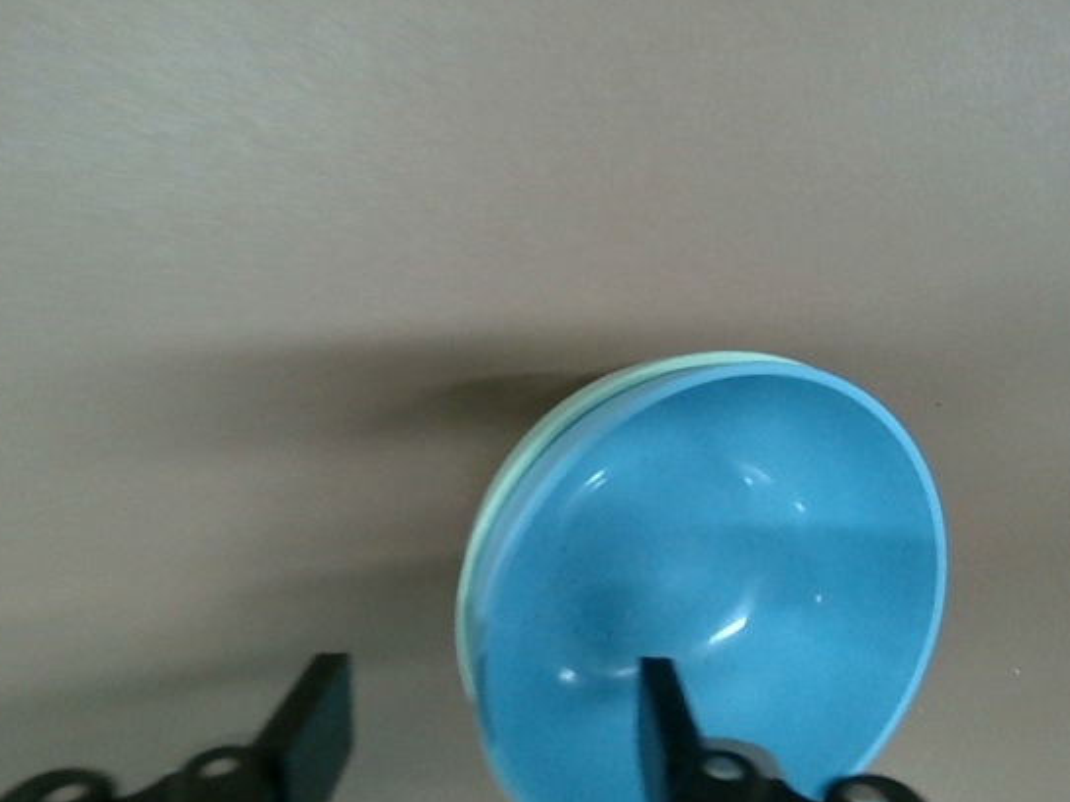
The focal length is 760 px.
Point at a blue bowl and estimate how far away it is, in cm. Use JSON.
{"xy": [731, 593], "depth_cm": 24.2}
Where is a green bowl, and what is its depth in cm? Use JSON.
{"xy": [471, 597], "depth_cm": 18.6}
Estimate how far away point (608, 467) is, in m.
0.223
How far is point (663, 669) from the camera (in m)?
0.149
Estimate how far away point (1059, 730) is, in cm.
33.5
